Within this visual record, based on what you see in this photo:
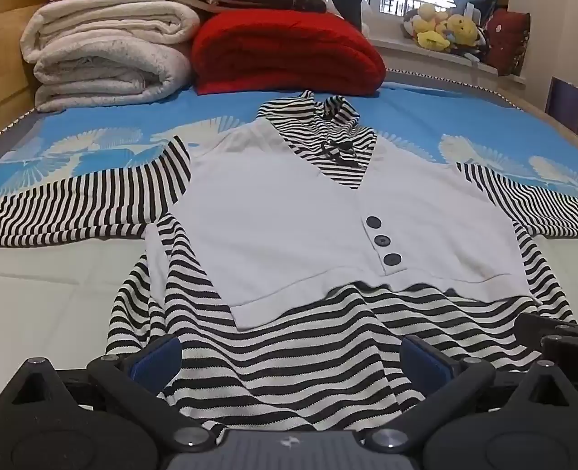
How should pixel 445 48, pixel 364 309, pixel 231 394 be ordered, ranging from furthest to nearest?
1. pixel 445 48
2. pixel 364 309
3. pixel 231 394

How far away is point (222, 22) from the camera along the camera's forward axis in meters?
0.80

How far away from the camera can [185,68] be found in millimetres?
857

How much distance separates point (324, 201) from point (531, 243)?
30.2 cm

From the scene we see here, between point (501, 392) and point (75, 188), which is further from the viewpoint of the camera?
point (75, 188)

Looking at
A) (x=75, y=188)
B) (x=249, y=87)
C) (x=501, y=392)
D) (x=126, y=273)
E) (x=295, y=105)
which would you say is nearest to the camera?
(x=501, y=392)

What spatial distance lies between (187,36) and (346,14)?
0.54 metres

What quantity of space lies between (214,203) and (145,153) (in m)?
0.23

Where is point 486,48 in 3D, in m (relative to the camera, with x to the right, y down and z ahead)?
(1.000, -0.973, 1.314)

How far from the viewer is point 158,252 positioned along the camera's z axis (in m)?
0.34

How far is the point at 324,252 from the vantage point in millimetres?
373

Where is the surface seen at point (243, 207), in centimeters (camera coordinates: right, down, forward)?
(-5.9, -3.6, 43.9)

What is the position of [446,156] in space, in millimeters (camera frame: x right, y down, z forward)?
(330, -168, 643)

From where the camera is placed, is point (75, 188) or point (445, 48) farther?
point (445, 48)

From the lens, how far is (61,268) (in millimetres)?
341

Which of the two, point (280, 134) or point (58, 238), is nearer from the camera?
point (58, 238)

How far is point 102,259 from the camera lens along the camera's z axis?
1.180 ft

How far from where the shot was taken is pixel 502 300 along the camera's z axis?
0.32m

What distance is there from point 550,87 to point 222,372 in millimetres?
1774

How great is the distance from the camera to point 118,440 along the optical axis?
51 mm

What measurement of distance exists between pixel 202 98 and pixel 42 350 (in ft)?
2.54

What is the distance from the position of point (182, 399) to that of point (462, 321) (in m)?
0.26

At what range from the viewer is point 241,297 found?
317mm
